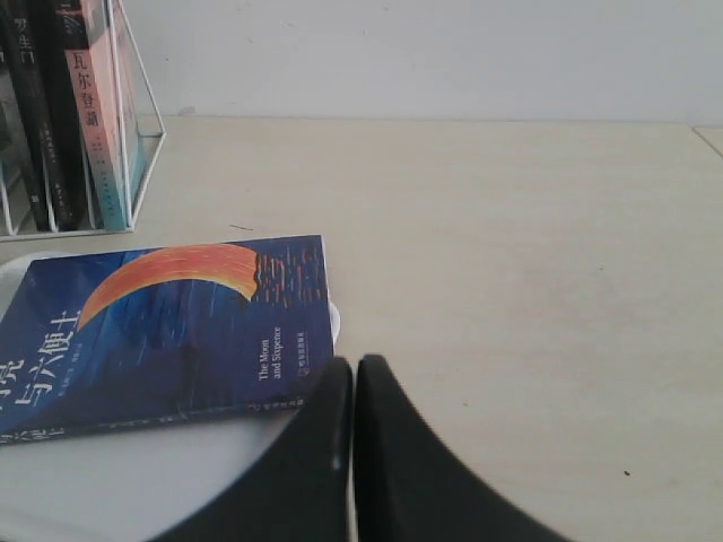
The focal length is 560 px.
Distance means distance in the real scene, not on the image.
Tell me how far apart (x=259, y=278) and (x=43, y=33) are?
0.736 feet

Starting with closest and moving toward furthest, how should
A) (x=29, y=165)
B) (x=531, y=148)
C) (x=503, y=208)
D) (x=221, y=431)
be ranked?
(x=221, y=431) < (x=29, y=165) < (x=503, y=208) < (x=531, y=148)

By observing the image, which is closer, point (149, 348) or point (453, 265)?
point (149, 348)

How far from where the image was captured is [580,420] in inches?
12.77

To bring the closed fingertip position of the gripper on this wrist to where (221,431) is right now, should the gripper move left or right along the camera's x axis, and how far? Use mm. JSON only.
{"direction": "left", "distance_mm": 77}

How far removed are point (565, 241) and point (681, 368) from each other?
5.72 inches

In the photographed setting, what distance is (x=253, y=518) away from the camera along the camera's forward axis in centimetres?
6.2

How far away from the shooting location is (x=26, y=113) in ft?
1.363

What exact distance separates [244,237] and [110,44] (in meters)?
0.187

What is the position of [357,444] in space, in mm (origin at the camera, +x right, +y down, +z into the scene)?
(0, 35, 99)

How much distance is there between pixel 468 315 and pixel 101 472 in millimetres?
246

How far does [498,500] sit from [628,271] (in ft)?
1.373

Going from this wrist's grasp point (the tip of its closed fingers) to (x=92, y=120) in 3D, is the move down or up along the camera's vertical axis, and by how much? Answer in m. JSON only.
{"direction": "up", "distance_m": 0.127}

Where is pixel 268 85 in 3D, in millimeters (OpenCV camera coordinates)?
(-107, -189, 651)

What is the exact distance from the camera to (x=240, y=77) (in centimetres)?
64.6

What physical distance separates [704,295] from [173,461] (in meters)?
0.382

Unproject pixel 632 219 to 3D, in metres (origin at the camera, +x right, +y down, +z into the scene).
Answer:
(0.244, -0.024, 0.502)

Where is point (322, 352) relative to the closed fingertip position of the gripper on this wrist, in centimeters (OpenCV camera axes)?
(-2.2, 3.3, 22.0)

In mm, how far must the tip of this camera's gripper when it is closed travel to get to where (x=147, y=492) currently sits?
217

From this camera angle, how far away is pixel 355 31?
2.012 ft

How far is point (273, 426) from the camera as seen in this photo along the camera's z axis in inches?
12.51

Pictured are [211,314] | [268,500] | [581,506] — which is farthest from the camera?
[211,314]

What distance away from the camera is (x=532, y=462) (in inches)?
11.89

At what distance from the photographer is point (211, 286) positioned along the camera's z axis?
38.7 cm

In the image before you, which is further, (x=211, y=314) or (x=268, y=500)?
(x=211, y=314)

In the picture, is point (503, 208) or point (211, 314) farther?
point (503, 208)

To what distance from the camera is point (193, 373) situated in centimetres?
32.8
